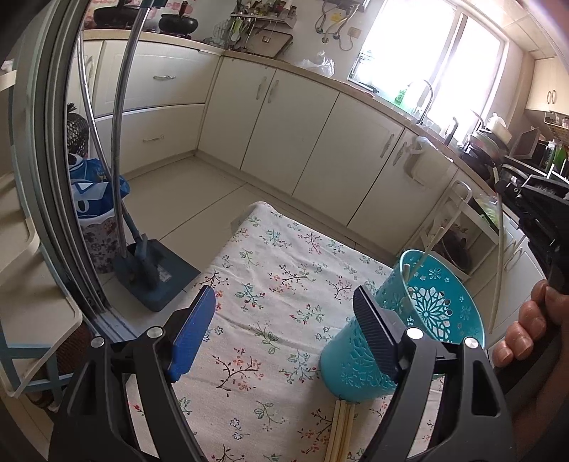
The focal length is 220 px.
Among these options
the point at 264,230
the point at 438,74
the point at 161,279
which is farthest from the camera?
the point at 438,74

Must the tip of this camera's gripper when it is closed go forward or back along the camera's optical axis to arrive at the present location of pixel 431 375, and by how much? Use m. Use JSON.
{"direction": "back", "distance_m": 0.085}

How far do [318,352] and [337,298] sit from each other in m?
0.103

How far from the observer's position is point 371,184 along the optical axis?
3.555 ft

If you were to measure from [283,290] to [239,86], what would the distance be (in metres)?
1.222

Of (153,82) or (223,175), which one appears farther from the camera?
(223,175)

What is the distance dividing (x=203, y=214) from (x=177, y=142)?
21.56 inches

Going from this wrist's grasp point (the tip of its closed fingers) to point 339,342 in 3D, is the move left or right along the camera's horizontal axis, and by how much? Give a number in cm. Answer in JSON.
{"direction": "right", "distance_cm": 6.1}

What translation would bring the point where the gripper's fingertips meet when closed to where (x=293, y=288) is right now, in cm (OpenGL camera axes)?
(1.5, -4.7, -17.6)

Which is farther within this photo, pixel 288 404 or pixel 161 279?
pixel 161 279

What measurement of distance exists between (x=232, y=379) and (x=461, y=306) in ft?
0.846

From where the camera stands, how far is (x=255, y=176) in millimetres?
1321

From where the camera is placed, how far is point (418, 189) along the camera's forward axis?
38.97 inches

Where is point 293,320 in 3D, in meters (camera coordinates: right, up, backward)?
(0.014, -0.115, -0.265)

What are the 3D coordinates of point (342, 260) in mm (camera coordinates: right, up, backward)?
(112, -55, -400)

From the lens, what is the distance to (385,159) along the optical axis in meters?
0.992

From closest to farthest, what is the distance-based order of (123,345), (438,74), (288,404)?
(123,345), (288,404), (438,74)

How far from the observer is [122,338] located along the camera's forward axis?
0.457 meters

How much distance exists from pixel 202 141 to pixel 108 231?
1.027 meters

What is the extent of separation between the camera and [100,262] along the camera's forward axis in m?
0.531

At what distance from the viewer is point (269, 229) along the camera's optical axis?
386mm

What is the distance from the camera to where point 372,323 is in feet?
0.279

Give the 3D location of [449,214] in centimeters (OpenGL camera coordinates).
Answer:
(81.5, 8.3, -84.6)

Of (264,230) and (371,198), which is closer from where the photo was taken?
(264,230)

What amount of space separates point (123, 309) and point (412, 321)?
740 millimetres

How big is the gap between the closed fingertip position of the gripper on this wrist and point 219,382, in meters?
0.136

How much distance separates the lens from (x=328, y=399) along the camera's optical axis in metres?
0.192
